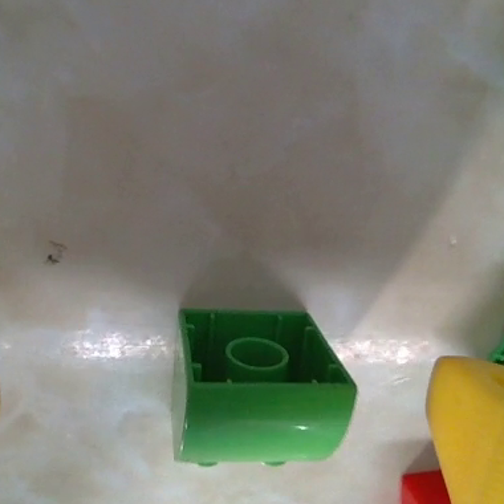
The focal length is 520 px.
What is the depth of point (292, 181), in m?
0.118
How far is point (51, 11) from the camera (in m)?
0.105
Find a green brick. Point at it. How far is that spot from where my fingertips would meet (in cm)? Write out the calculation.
Where the fingertips would meet: at (211, 380), depth ~ 9.4 cm
Green brick: at (257, 385), depth ~ 9.8 cm
Ahead = object depth - fingertip depth = 9.8 - 9.4 = 0.4 cm
Right of the fingertips ~ 0.9 cm
Down from the fingertips ~ 0.2 cm
Distance = sqrt(ahead**2 + right**2 + down**2) = sqrt(0.4**2 + 0.9**2 + 0.2**2) = 1.0 cm
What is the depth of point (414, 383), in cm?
13.4
